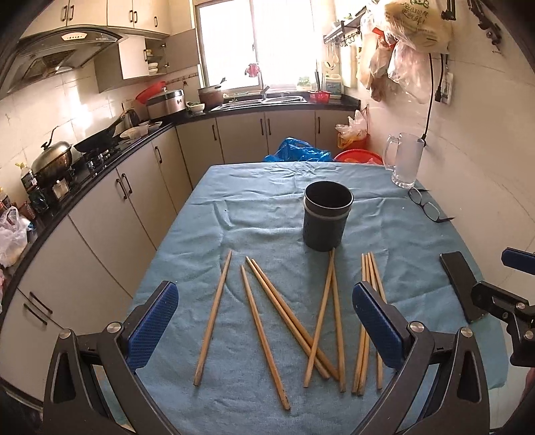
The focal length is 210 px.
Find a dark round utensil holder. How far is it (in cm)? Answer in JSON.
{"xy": [328, 218], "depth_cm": 30.3}
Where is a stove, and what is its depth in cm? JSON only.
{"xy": [100, 157], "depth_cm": 82.7}
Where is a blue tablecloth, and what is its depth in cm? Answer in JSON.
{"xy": [254, 201], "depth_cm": 49.2}
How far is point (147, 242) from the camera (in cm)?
113.4
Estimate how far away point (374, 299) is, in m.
0.09
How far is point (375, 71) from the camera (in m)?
0.68
